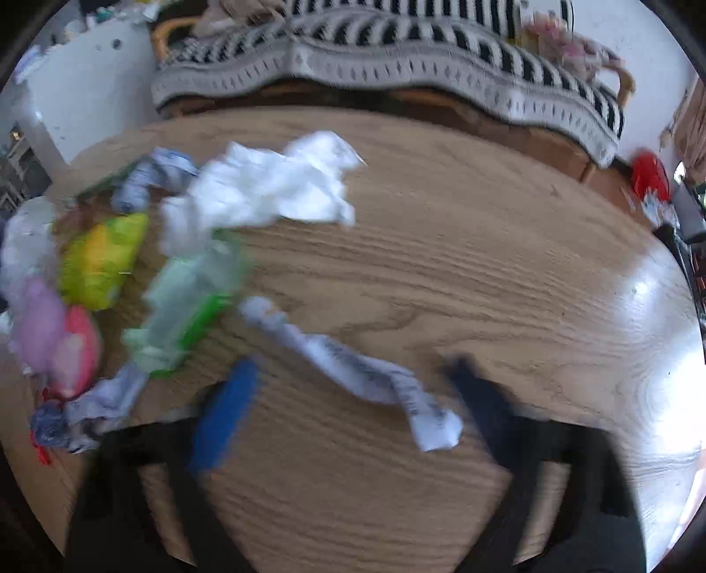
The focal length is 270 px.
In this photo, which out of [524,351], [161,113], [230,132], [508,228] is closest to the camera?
[524,351]

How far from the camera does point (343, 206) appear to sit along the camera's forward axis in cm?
16.8

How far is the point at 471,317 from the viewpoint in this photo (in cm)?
13.8

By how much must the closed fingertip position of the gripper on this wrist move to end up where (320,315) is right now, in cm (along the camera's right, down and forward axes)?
(-1.9, -2.3, 1.0)

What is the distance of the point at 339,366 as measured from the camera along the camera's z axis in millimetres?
127

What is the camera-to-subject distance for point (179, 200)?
0.133 m

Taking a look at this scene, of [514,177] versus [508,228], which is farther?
[514,177]

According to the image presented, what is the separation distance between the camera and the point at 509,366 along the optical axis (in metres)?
0.125

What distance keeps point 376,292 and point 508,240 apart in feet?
0.330

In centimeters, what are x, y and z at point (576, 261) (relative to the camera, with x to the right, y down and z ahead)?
(17.1, -2.1, 15.6)

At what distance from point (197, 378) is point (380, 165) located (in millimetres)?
190

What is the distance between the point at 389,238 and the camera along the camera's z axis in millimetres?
161

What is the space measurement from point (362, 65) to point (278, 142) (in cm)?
55.8

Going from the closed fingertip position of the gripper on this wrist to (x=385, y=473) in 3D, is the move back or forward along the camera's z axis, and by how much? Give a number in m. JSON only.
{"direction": "back", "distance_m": 0.025}

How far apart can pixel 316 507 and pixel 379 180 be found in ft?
0.671

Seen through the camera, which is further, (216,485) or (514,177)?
(514,177)

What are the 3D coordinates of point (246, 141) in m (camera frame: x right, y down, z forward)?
(-0.101, -0.139, 0.214)

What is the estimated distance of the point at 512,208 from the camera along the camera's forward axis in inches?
6.90

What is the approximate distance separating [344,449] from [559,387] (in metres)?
0.126

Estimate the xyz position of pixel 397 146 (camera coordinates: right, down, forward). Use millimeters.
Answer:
(37, -120, 204)

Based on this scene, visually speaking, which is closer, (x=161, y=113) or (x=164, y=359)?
(x=164, y=359)

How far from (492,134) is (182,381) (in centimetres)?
85.2

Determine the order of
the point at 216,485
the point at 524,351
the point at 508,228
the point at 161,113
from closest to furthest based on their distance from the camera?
the point at 216,485
the point at 524,351
the point at 508,228
the point at 161,113

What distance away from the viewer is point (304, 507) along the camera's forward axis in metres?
0.095

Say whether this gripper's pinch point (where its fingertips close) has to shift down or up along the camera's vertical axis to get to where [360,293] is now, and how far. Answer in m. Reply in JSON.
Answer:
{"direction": "up", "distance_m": 0.034}

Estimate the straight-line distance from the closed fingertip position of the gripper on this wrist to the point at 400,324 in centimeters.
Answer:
3.0

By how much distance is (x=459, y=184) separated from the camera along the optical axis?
0.184 m
